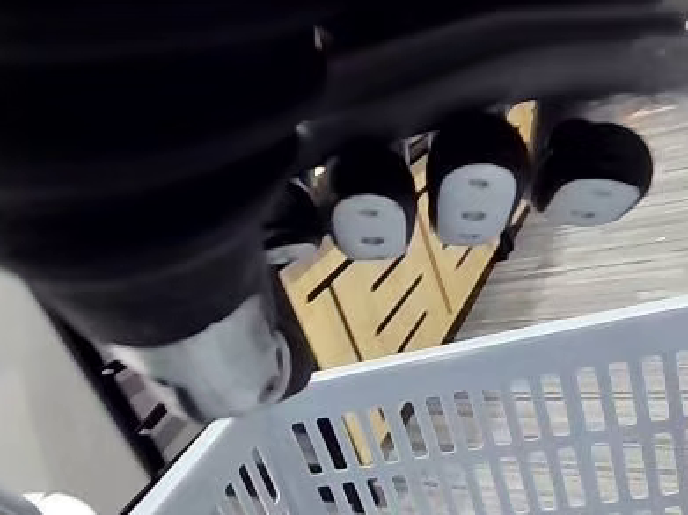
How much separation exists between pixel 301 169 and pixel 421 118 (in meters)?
0.02

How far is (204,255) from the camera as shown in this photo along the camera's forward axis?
6.6cm

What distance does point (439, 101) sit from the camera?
87 mm

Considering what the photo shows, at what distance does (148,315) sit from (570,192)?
0.07 meters

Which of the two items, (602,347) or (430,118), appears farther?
(602,347)

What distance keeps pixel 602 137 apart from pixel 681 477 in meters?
0.25

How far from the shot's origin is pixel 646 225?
171.6 cm

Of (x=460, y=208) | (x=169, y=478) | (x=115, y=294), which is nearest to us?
(x=115, y=294)

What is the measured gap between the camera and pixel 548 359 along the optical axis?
26.5 cm

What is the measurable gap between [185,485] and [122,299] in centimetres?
20.8

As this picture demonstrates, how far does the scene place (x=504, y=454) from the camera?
28.3 centimetres

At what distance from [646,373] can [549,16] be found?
0.24 meters

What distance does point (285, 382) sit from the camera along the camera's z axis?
0.10 m

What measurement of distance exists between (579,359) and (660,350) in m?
0.04

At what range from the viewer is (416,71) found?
3.25 inches

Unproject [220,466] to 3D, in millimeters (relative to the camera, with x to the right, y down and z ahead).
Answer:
(-61, 104, 268)

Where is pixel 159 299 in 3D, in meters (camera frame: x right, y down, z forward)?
(-0.024, 0.005, 0.070)

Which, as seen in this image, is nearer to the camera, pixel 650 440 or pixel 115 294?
pixel 115 294

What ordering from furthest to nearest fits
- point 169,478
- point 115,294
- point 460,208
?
point 169,478 > point 460,208 > point 115,294

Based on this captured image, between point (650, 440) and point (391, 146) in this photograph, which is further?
point (650, 440)

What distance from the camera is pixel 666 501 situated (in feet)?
0.87

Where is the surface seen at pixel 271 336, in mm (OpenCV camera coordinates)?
(-12, 13, 91)

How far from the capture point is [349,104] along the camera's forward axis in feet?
0.29
